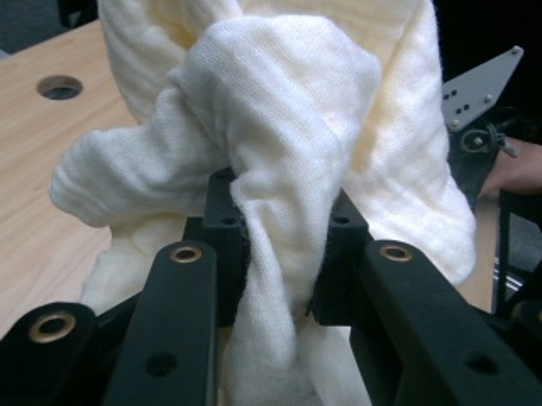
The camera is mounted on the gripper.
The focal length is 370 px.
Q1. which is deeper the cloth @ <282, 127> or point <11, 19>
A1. Point <11, 19>.

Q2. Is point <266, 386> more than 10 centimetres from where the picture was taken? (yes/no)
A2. No.

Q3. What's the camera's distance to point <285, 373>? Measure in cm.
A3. 7.9 centimetres.

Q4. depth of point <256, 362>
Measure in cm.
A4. 8.0 centimetres.

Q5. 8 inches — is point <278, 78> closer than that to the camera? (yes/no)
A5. Yes.

